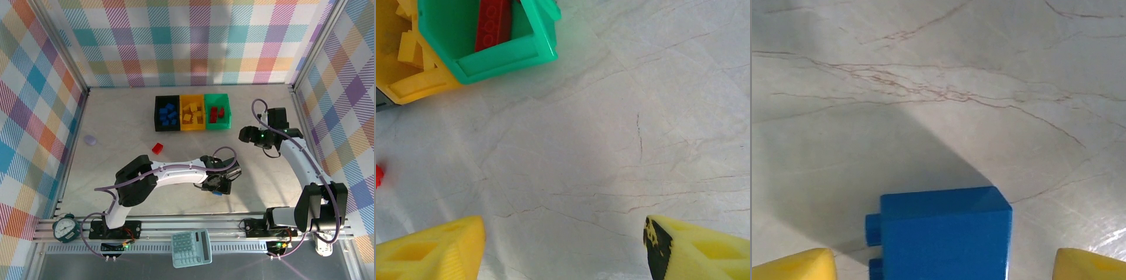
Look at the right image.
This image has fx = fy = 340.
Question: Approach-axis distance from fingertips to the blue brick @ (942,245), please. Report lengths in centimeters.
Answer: 0.8

